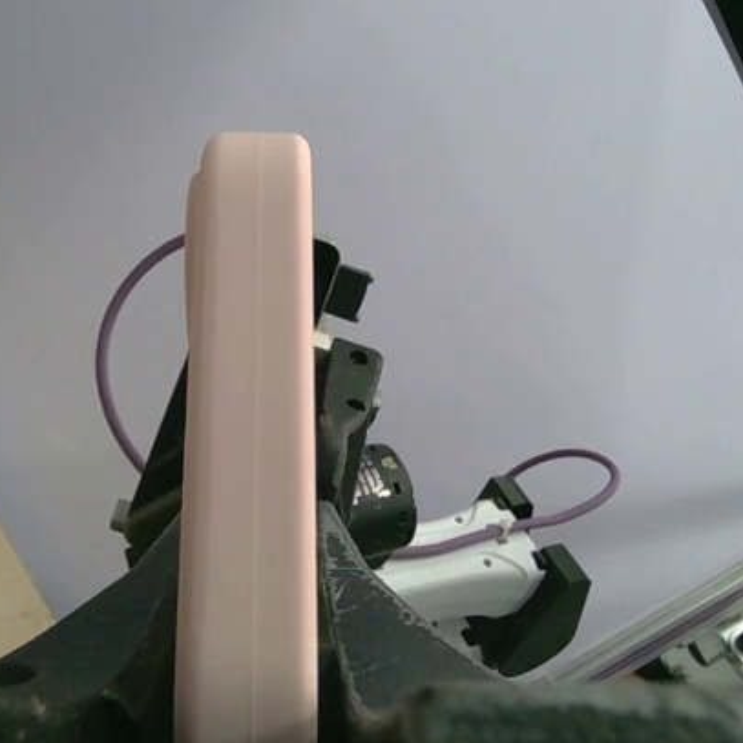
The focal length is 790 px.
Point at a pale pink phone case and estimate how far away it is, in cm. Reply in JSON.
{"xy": [247, 479], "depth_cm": 6.9}
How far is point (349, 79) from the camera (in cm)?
82.0
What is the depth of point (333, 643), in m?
0.08
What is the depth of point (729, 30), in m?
2.41
